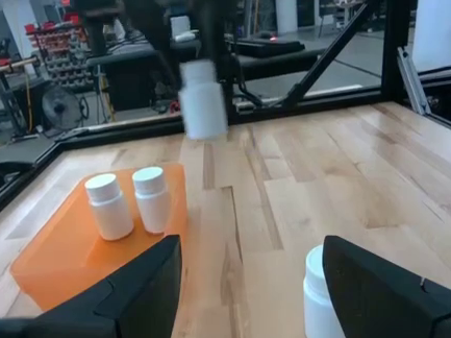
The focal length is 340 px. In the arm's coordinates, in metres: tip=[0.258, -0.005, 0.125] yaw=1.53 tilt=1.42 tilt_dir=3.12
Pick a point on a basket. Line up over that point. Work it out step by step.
Basket: pixel (65, 250)
Where the gripper would land: below the picture
Error right in the picture ≈ -0.187 m
Error up in the picture ≈ 0.179 m
Picture right, in the arm's axes = (cos(yaw), sin(yaw)) = (cos(1.53), sin(1.53)) = (0.041, 0.999)
Picture up, in the arm's axes = (-sin(yaw), cos(yaw)) = (-0.999, 0.041)
Move = error right · picture right + error up · picture up = -0.187 · (0.041, 0.999) + 0.179 · (-0.999, 0.041) = (-0.186, -0.179) m
Goal = tip + move = (0.258, -0.005) + (-0.186, -0.179) = (0.072, -0.184) m
Length of the move = √((-0.186)² + (-0.179)²) = 0.258 m
Lined up already (within 0.02 m)? 0.258 ≥ 0.02, so no
